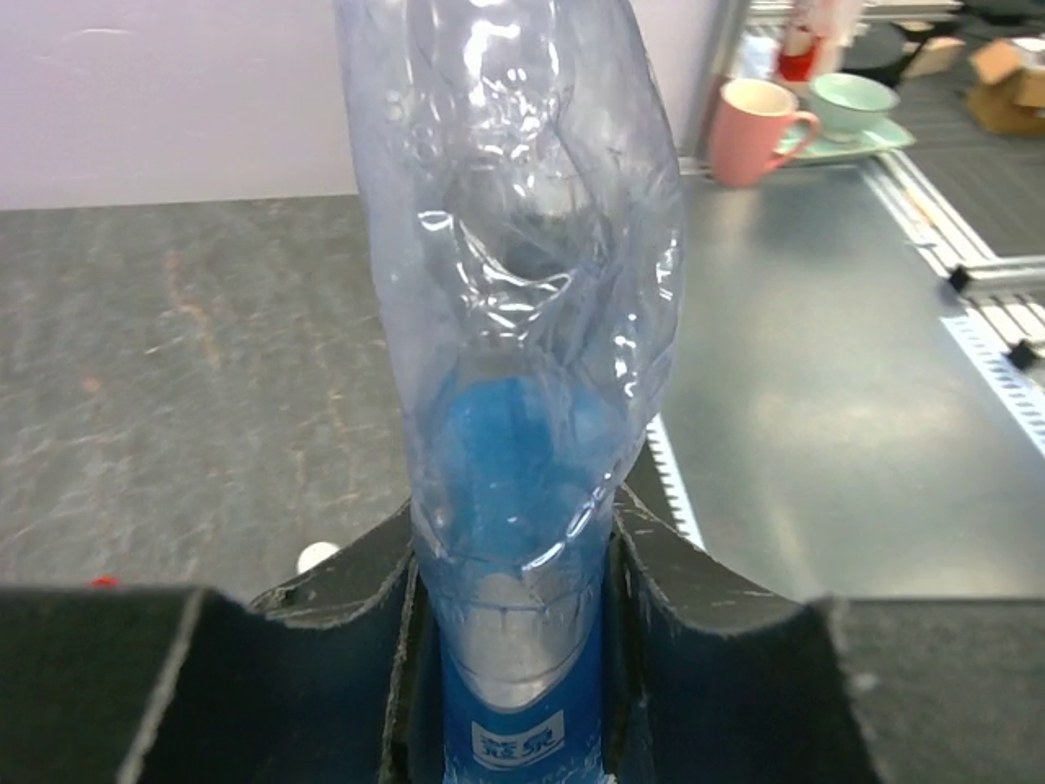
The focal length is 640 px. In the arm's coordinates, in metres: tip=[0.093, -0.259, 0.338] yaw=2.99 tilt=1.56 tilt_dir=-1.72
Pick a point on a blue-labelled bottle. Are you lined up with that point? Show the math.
Blue-labelled bottle: pixel (516, 170)
Spot straight below the gripper: (523, 747)
Gap right in the picture: about -0.002 m
Gap up in the picture: about -0.016 m (measured parallel to the ground, though from here the point appears above the landing spot)
Picture right, in the arm's axes = (cos(yaw), sin(yaw)) = (cos(2.99), sin(2.99)) = (-0.989, 0.151)
Picture up, in the arm's axes = (-sin(yaw), cos(yaw)) = (-0.151, -0.989)
Move = gap right * picture right + gap up * picture up = -0.002 * (-0.989, 0.151) + (-0.016) * (-0.151, -0.989) = (0.004, 0.016) m
Target = tip + move = (0.093, -0.259) + (0.004, 0.016) = (0.097, -0.243) m
Distance to move = sqrt(0.004^2 + 0.016^2) = 0.016 m
Lined up (within 0.02 m)? 0.016 < 0.02, so yes
